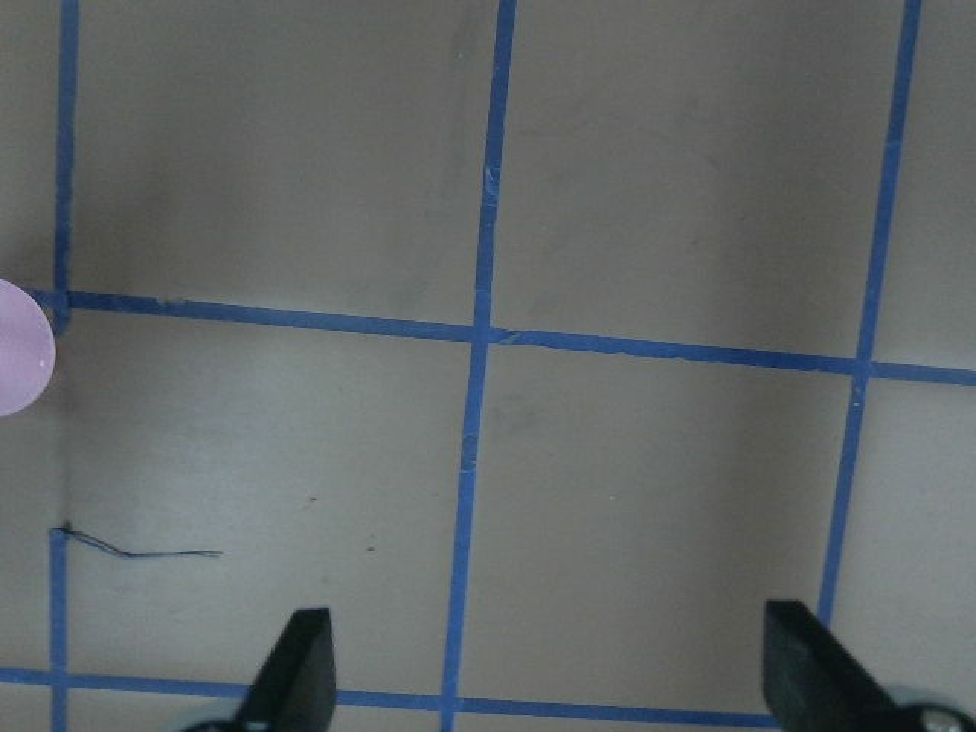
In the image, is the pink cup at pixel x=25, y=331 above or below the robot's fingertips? above
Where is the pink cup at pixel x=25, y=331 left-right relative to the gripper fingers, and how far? left by 28.3cm
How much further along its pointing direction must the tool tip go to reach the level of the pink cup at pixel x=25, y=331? 25.5cm
